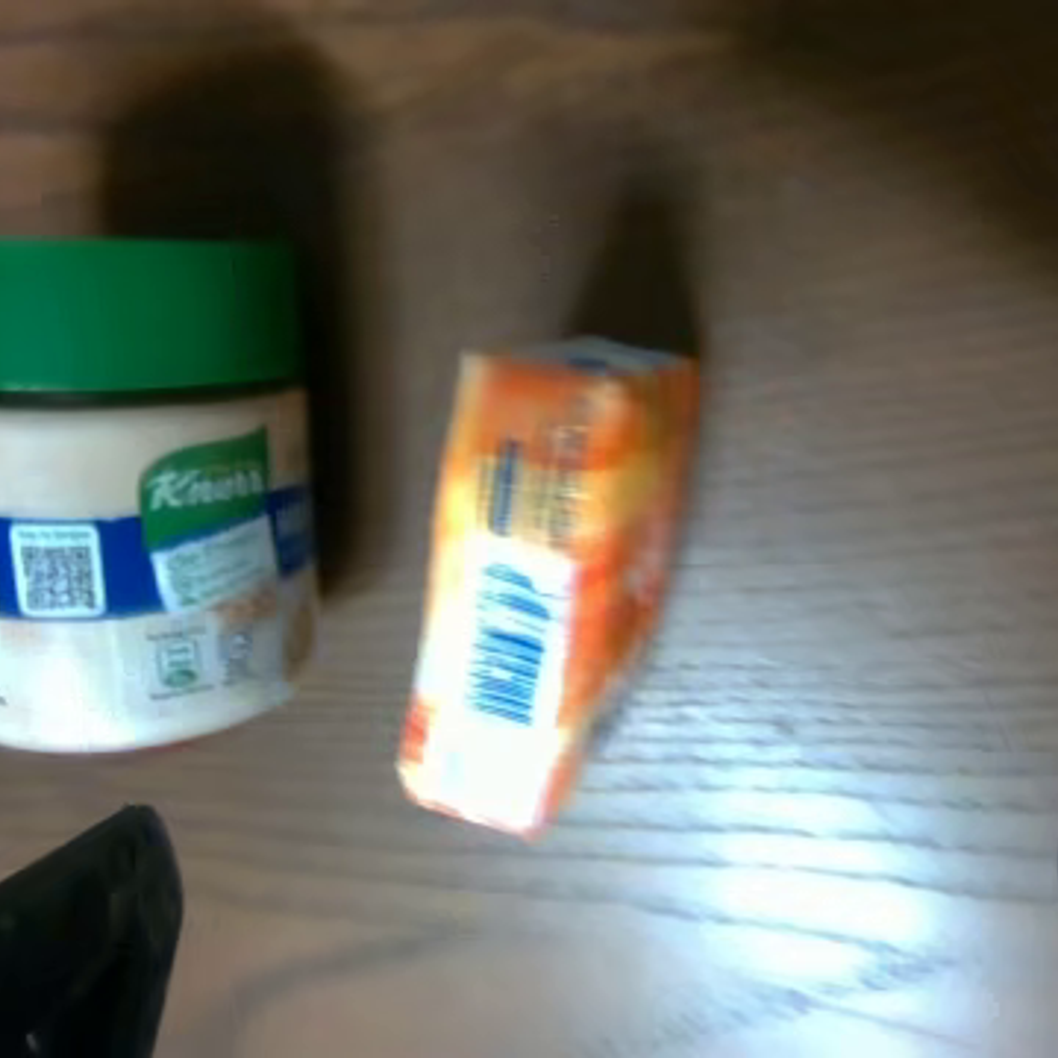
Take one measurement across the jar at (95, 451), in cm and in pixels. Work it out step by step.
True span: about 7.8 cm
Endpoints: (83, 242), (113, 746)
Span in pixels = sqrt((113 - 83)^2 + (746 - 242)^2) = 505 px
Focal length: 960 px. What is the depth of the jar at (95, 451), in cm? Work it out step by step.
Distance = focal length * true span / span in pixels = 960 * 7.8 / 505 = 14.8 cm
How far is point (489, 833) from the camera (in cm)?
21.4
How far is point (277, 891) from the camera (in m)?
0.234
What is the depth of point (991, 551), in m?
0.172
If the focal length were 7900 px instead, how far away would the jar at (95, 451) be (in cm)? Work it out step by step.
Distance = focal length * true span / span in pixels = 7900 * 7.8 / 505 = 122.0 cm
